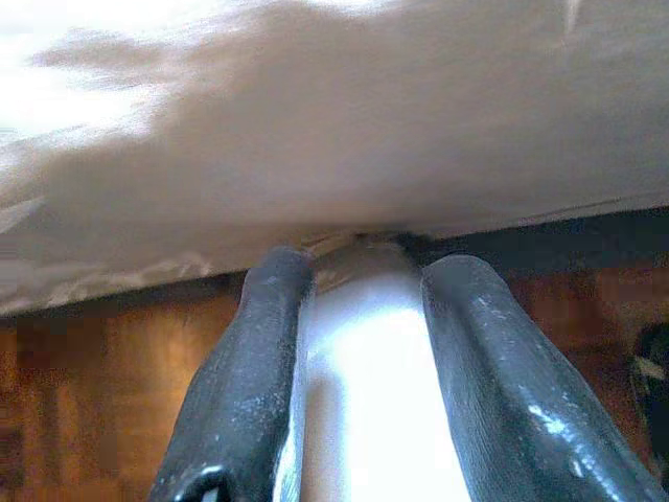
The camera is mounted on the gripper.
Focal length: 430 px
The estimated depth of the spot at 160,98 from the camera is 11.5 cm.
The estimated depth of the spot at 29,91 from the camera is 11.2 cm.
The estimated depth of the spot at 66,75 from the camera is 10.9 cm.
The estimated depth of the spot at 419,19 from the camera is 9.4 cm.
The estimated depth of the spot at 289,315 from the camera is 6.9 cm.
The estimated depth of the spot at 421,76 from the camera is 11.0 cm.
